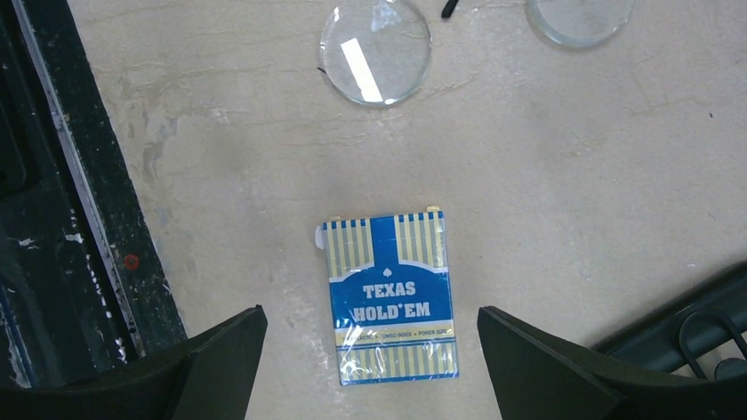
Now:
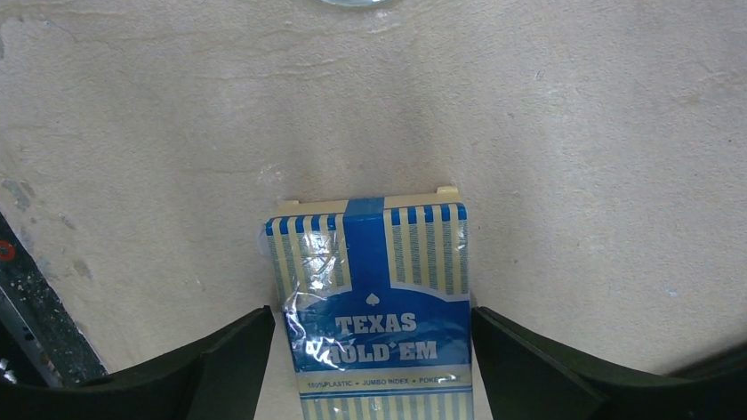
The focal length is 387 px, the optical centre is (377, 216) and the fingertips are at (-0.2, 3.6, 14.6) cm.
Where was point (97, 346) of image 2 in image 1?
[189, 327]
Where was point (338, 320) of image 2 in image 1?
[365, 288]
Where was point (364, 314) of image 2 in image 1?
[381, 283]
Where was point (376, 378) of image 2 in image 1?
[389, 332]
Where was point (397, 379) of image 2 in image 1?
[403, 333]
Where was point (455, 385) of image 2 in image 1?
[443, 337]
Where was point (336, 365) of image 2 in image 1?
[362, 322]
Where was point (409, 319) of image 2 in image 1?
[411, 286]
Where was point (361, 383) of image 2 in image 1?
[379, 336]
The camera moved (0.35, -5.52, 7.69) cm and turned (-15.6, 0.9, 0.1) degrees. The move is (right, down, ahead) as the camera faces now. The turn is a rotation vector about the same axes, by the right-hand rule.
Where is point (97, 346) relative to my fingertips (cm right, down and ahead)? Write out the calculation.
Match in image 1: (189, 327)
Lens distortion: small
With the camera's turn undone = (189, 327) rotated by (15.6, -0.9, -0.1) degrees = (189, 219)
Parallax in y = 219 - 346 = -127 px
Pixels from centre = 219 - 216 = 3 px
Depth = (focal length * move down - pixels from centre * move ahead) / parallax = (387 * (-5.52) - 3 * 7.69) / (-127) = (-2136.24 - 23.07) / (-127) = -2159.31 / (-127) = 17.0 cm
Right of the camera ≈ -12.5 cm
Down from the camera ≈ 5.8 cm
Offset = (right, down, depth) - fingertips = (-12.5, 5.8, 17.0) - (-0.2, 3.6, 14.6) = (-12.3, 2.2, 2.4) cm
Between the fingers? no
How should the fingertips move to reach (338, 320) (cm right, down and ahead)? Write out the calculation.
Match in image 1: (365, 288)
Lens distortion: small
With the camera's turn undone = (365, 288) rotated by (15.6, -0.9, -0.1) degrees = (359, 182)
Parallax in y = 182 - 320 = -138 px
Pixels from centre = 182 - 216 = -34 px
Depth = (focal length * move down - pixels from centre * move ahead) / parallax = (387 * (-5.52) - (-34) * 7.69) / (-138) = (-2136.24 - (-261.46)) / (-138) = -1874.78 / (-138) = 13.6 cm
Right of the camera = (x - centre x) * depth / focal length = (338 - 377) * 13.6 / 387 = -1.4 cm
Down from the camera = (y - centre y) * depth / focal length = (320 - 216) * 13.6 / 387 = 3.7 cm
Offset = (right, down, depth) - fingertips = (-1.4, 3.7, 13.6) - (-0.2, 3.6, 14.6) = (-1.2, 0.1, -1.0) cm
Between the fingers? yes
